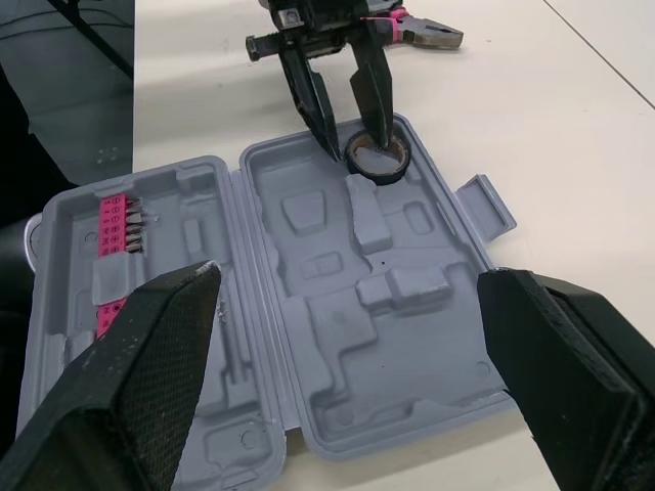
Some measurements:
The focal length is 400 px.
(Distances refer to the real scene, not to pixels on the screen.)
Find the distance between the point at x=556, y=303 and the point at x=584, y=356.
13 mm.
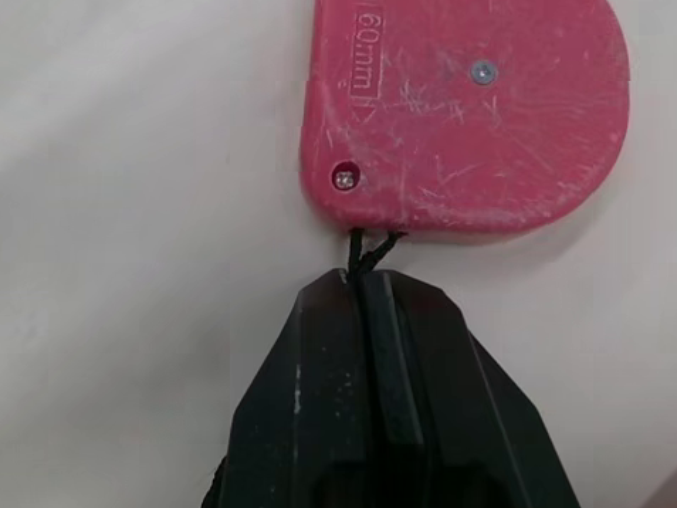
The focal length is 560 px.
Find the distance between the point at x=132, y=12 and the point at x=84, y=253.
A: 23 mm
B: 235 mm
C: 50 mm
D: 108 mm
C
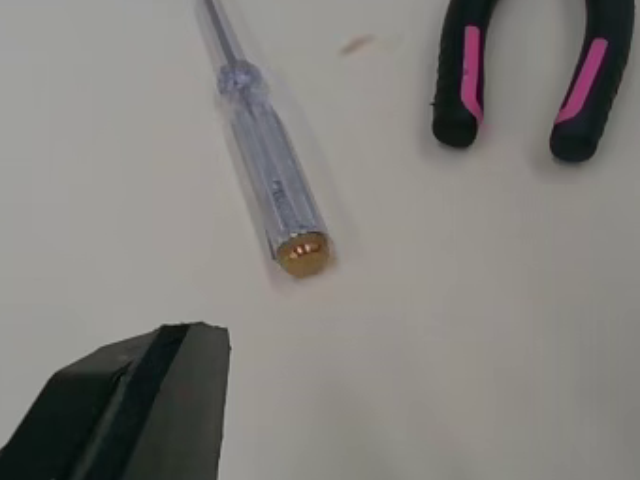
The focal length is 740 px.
Find the distance between the point at x=601, y=234 and the point at x=241, y=302.
A: 67 mm
B: 97 mm
B
